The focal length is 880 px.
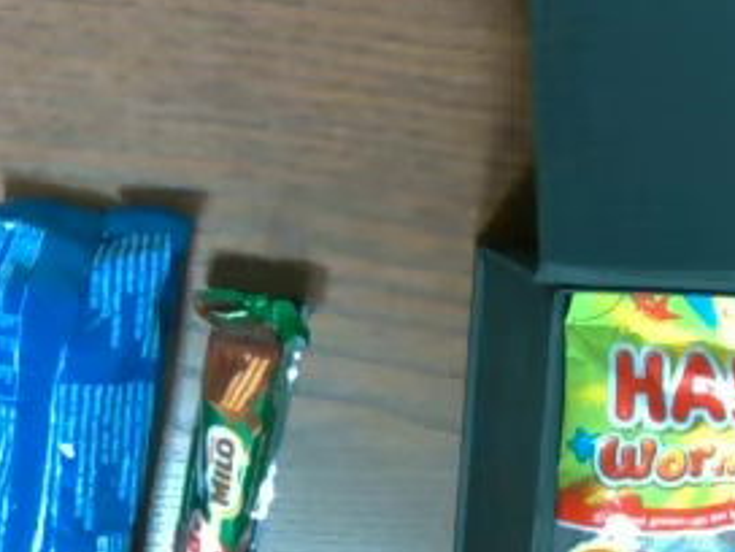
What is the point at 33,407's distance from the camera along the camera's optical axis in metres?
0.248

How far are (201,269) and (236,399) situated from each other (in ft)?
0.151

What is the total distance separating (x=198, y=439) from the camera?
0.267 meters

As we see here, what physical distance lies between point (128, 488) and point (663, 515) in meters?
0.171

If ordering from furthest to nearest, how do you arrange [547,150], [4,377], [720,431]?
[720,431]
[4,377]
[547,150]

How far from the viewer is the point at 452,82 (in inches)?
10.96

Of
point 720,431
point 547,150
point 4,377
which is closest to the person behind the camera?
point 547,150

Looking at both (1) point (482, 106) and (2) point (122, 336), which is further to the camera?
(1) point (482, 106)

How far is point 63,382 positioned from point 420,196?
0.120 m

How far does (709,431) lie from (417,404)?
0.097m

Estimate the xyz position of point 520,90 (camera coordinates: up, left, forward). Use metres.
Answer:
(0.059, -0.049, 0.280)

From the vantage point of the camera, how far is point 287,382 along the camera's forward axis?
0.278 metres

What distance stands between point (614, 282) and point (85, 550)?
6.53 inches

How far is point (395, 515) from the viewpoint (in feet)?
0.978

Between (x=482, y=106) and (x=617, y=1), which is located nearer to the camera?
(x=617, y=1)

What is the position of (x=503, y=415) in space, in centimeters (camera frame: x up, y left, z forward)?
(-4.1, -4.0, 25.2)

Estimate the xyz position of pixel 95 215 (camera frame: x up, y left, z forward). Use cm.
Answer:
(1.8, 8.1, 27.1)

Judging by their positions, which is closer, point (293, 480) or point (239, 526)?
point (239, 526)

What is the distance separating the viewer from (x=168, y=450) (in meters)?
0.289

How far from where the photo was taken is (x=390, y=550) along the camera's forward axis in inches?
11.81

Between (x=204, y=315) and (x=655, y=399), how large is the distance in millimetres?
146

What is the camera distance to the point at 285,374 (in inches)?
10.65

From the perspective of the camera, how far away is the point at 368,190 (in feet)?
0.924
